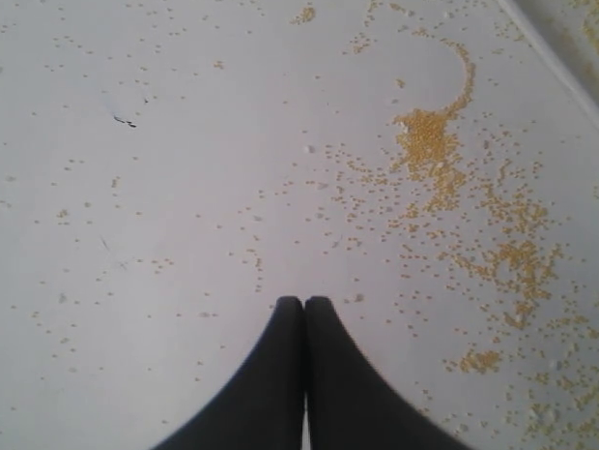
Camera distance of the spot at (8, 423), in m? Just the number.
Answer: 0.249
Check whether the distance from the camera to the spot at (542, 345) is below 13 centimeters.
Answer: no
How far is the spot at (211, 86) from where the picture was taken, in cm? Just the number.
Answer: 26.7
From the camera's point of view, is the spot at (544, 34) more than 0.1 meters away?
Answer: yes
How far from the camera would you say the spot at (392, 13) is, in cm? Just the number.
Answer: 26.9
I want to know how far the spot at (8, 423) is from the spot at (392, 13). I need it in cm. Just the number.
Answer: 30.1
